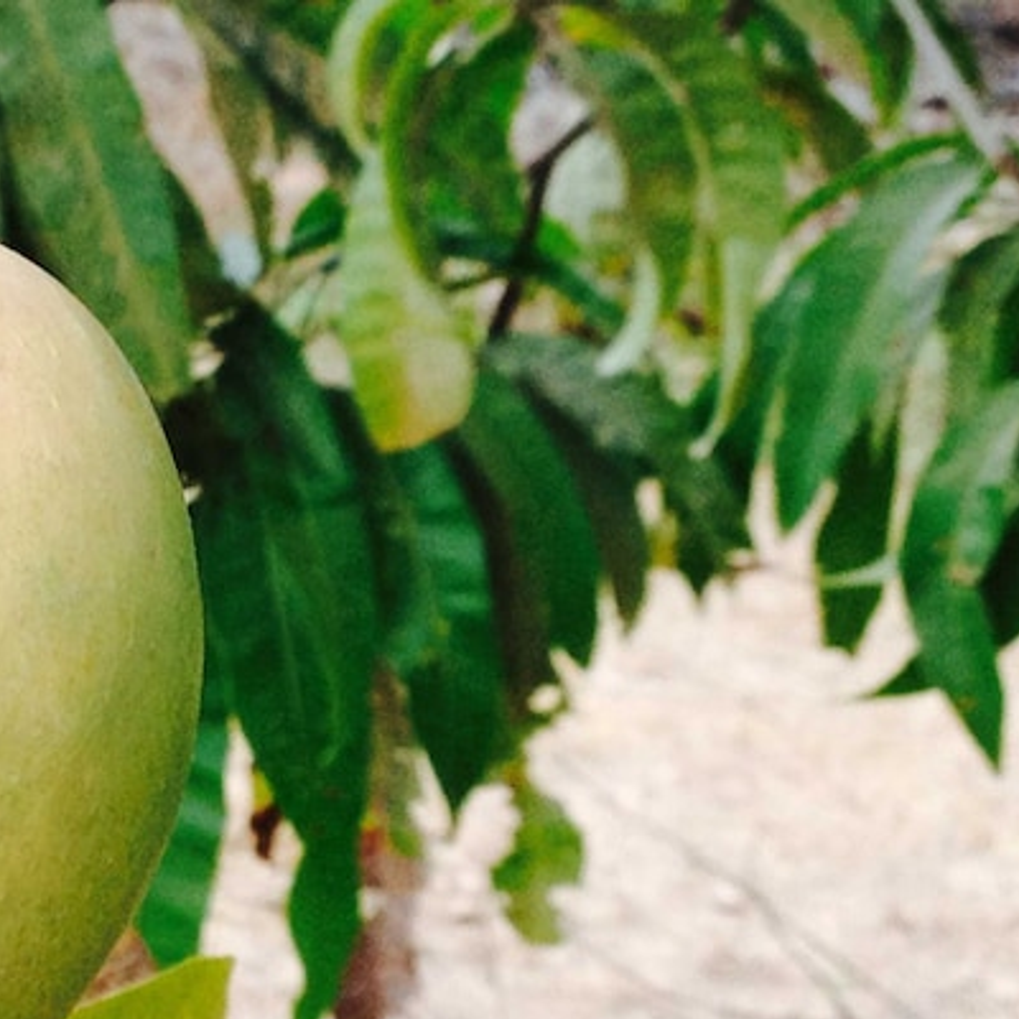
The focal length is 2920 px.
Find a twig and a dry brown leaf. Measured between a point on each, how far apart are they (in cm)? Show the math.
Twig: pixel (531, 225), depth ≈ 63.6 cm
Dry brown leaf: pixel (380, 946), depth ≈ 68.4 cm
Gap across the image ≈ 16.5 cm
Depth gap = 68.4 - 63.6 = 4.8 cm
Distance = √(gap across the image² + depth gap²) = √(16.5² + 4.8²) = 17.2 cm
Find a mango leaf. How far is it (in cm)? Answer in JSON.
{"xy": [291, 622], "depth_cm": 57.0}
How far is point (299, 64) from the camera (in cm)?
60.1
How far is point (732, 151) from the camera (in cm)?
51.1
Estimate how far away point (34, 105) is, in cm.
50.1
